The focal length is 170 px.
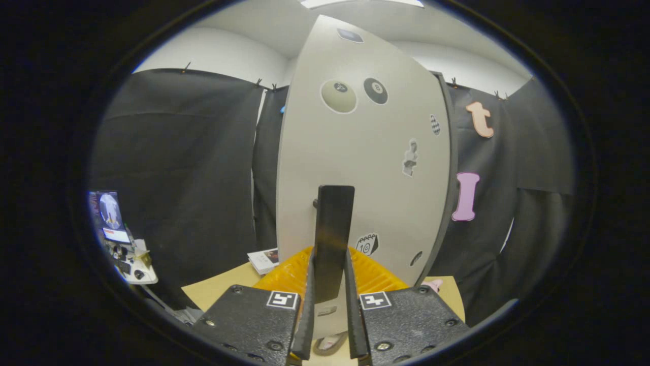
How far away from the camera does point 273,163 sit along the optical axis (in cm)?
105.3

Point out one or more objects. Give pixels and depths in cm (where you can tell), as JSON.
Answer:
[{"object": "screen", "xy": [109, 216]}, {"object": "small book", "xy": [264, 260], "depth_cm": 66.2}, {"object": "black cloth wall", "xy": [177, 168]}, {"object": "tan table", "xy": [213, 290], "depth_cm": 45.2}, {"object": "shoe cabinet door", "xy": [365, 152]}]

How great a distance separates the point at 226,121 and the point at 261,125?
0.929 ft

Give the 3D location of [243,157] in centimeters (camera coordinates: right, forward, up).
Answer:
(-60.1, 102.7, 25.3)

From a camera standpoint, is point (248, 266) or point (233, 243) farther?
point (233, 243)

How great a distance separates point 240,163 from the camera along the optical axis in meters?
1.01

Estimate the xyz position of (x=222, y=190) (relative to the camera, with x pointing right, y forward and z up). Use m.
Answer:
(-0.713, 0.937, -0.009)

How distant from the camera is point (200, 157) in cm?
80.2

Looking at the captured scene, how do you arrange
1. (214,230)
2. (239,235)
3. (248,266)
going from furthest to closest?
(239,235)
(214,230)
(248,266)

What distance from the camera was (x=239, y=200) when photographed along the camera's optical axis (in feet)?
3.40

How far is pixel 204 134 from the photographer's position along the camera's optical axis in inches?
30.91

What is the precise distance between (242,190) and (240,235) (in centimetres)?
37.6

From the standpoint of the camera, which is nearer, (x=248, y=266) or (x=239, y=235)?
(x=248, y=266)

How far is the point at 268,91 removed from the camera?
1.08 metres

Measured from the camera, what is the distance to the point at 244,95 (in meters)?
0.92

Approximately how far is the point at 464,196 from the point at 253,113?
154.3 cm

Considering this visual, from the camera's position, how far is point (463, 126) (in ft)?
2.25

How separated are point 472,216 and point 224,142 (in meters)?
1.65
